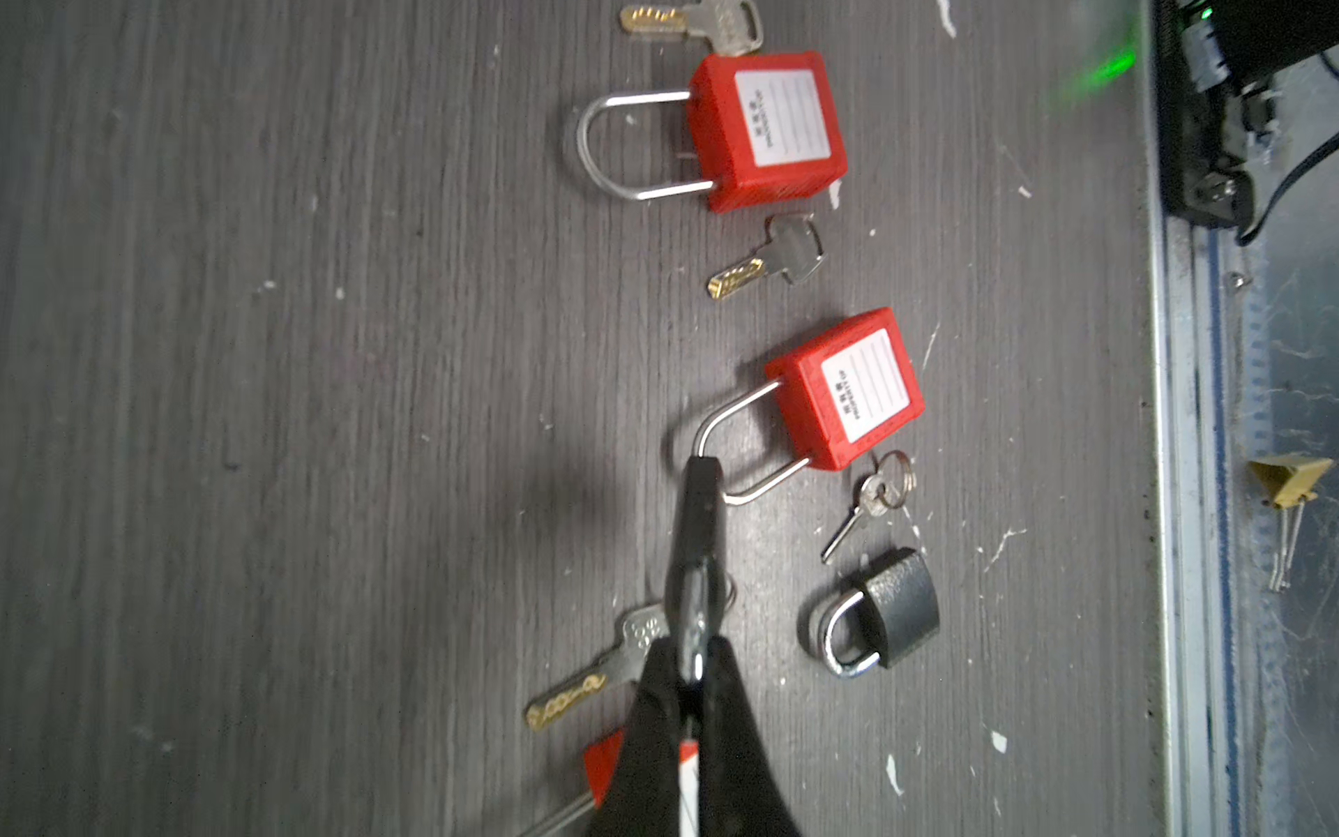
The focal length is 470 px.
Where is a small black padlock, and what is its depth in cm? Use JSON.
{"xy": [895, 602], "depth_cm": 16.9}
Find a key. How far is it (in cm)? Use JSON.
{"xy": [792, 257], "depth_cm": 17.0}
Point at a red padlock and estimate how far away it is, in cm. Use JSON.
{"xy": [760, 100], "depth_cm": 14.6}
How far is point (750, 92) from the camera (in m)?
0.145
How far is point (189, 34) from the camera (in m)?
0.111
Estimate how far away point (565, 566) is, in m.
0.137
